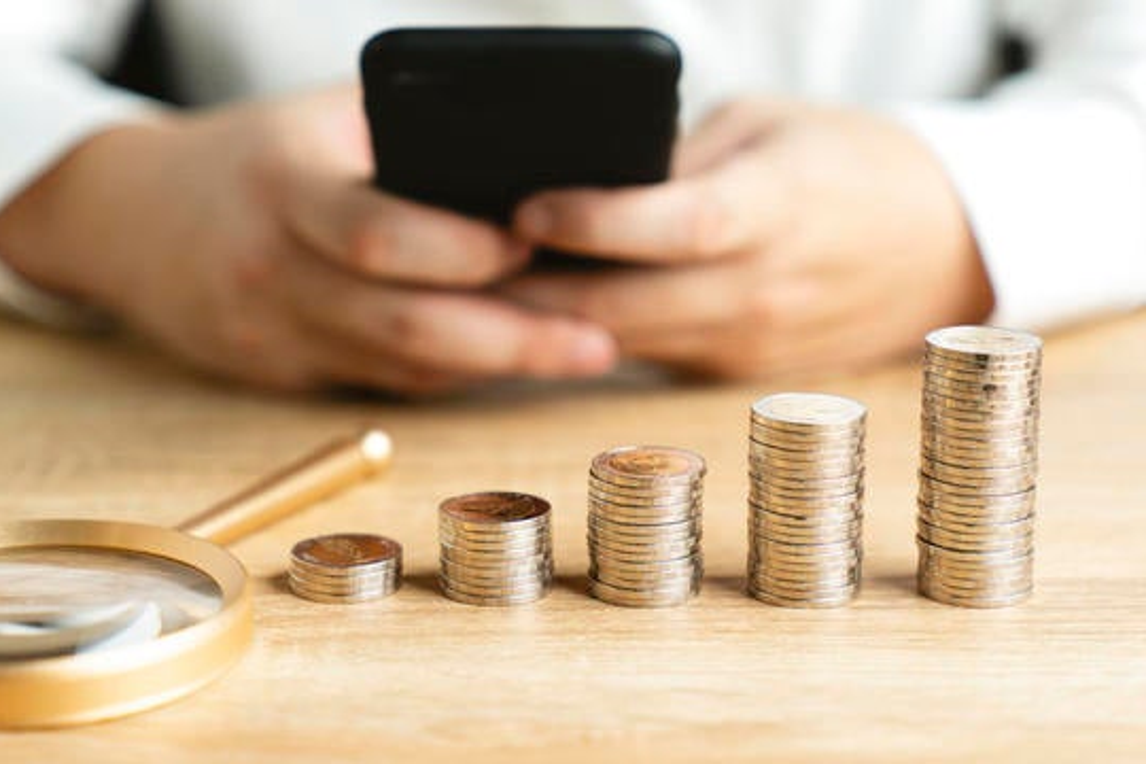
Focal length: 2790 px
1. Tell me how long the single coin at (983, 342) is, end to end.
2.4 centimetres
2. Calculate the distance from the black smartphone at (518, 113) to the single coin at (983, 342).
13.4 centimetres
3. Let me know the length of the gold-colored coin at (344, 567).
2.4 centimetres
4. Looking at this photo, is the black smartphone at (518, 113) or the magnifying glass lens farther from where the picture was taken?
the black smartphone
5. Find the real distance, not the image one, between the magnifying glass lens at (18, 608) and the gold-colored coin at (344, 567).
8.0 centimetres
